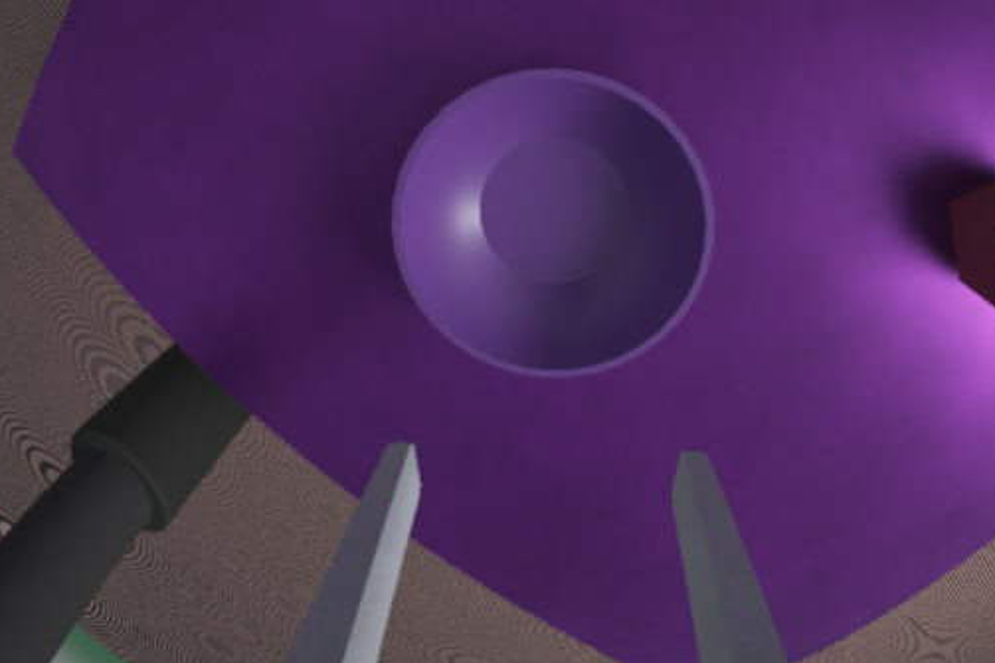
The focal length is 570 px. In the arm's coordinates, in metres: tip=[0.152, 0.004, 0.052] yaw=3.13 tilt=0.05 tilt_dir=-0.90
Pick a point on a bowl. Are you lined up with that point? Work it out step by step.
Bowl: pixel (552, 222)
Spot straight below the gripper: (566, 203)
Offset right in the image: about -0.005 m
Offset up in the image: about -0.008 m
Image right, in the arm's axes = (cos(yaw), sin(yaw)) = (cos(3.13), sin(3.13)) = (-1.000, 0.012)
Image up, in the arm's axes = (-sin(yaw), cos(yaw)) = (-0.012, -1.000)
Move = offset right * image right + offset up * image up = -0.005 * (-1.000, 0.012) + (-0.008) * (-0.012, -1.000) = (0.005, 0.008) m
Goal = tip + move = (0.152, 0.004) + (0.005, 0.008) = (0.157, 0.012) m
Length of the move = sqrt(0.005^2 + 0.008^2) = 0.009 m
Lined up (within 0.02 m)? 0.009 < 0.02, so yes
